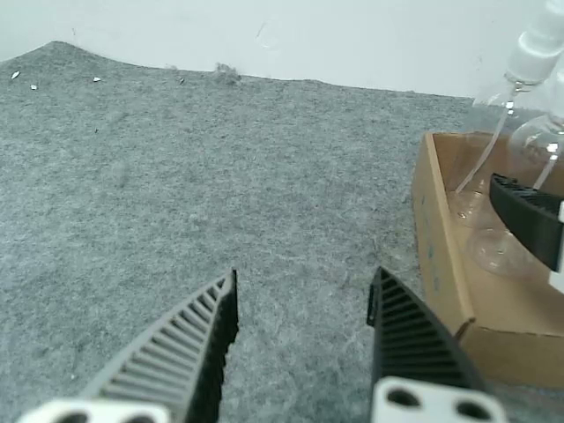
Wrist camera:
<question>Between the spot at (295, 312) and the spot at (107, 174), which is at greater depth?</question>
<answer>spot at (107, 174)</answer>
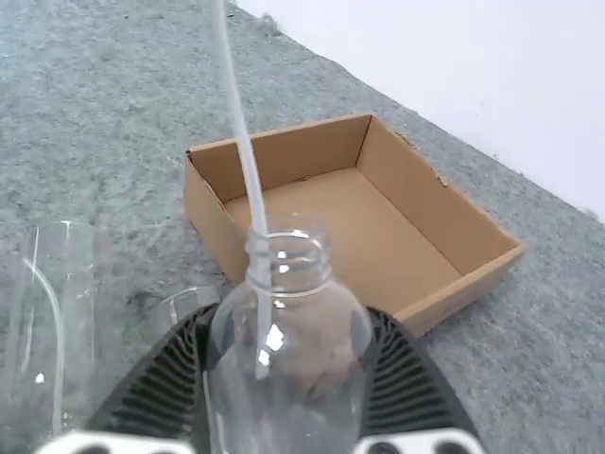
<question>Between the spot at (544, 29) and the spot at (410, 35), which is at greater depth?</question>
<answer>spot at (410, 35)</answer>
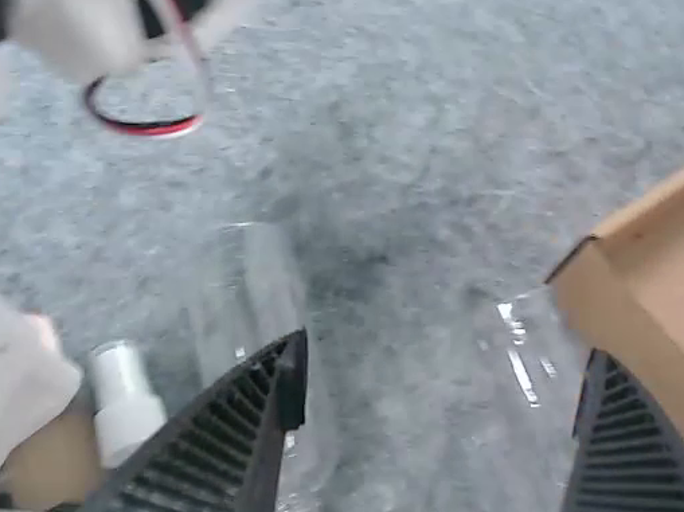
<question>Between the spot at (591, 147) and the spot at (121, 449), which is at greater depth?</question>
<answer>spot at (591, 147)</answer>
